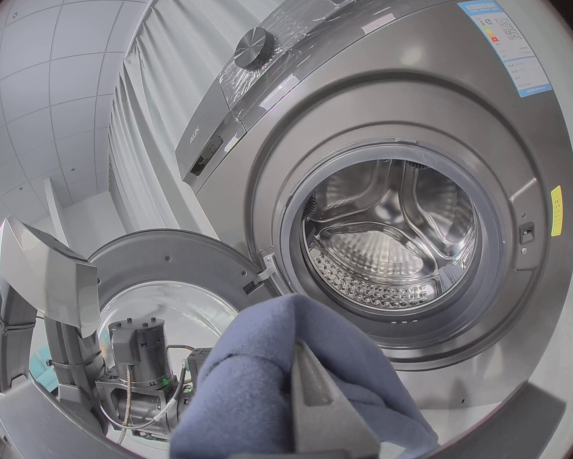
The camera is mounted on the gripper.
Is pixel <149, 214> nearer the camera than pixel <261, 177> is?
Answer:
no
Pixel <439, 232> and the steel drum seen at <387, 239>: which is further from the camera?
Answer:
steel drum seen at <387, 239>
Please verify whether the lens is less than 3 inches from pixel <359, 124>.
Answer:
no
